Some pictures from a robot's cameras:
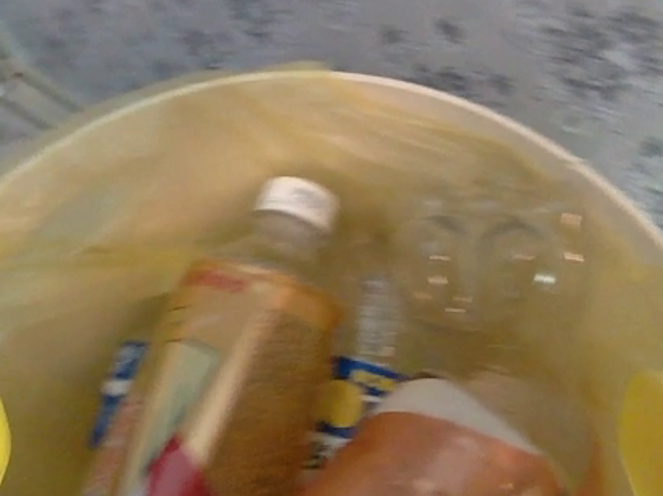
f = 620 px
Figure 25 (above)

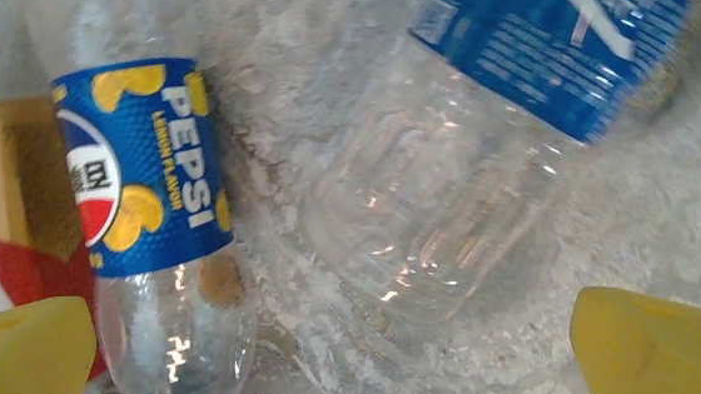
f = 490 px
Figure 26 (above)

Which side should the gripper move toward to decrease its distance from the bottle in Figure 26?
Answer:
right
